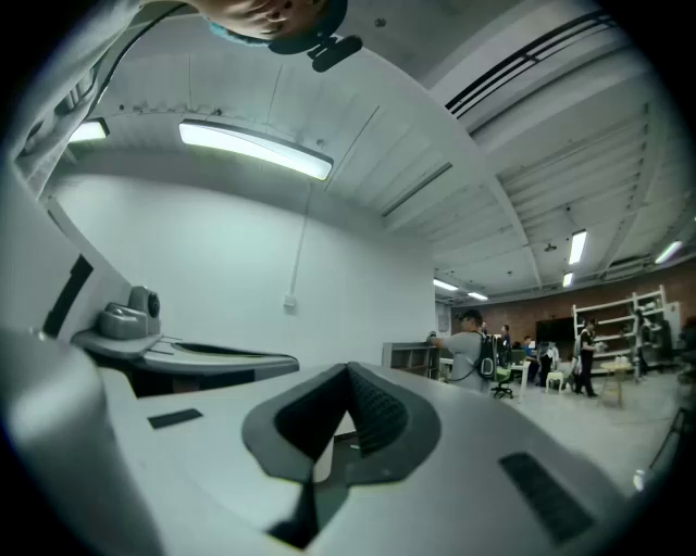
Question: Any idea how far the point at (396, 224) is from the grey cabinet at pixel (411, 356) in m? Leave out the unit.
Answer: 1.53

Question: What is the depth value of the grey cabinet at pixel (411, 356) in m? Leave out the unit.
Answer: 1.64

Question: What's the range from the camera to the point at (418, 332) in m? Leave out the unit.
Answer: 1.95

